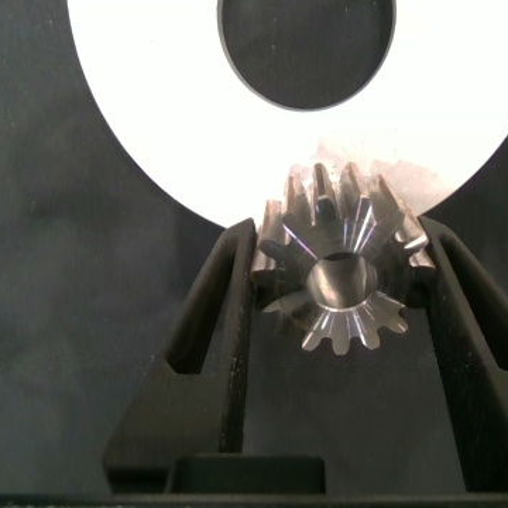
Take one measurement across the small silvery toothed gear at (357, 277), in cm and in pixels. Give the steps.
Real span ~ 4.2 cm
Edges: (282, 202), (407, 327)
Span in the image = sqrt((407 - 282)**2 + (327 - 202)**2) = 177 px
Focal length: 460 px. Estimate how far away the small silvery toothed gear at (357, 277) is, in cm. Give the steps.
Distance from the camera = focal length * real span / span in the image = 460 * 4.2 / 177 = 10.9 cm
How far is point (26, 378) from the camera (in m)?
0.200
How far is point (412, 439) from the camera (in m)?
0.196
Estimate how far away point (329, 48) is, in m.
0.135
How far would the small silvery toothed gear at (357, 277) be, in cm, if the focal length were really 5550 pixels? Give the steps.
Distance from the camera = focal length * real span / span in the image = 5550 * 4.2 / 177 = 131.7 cm
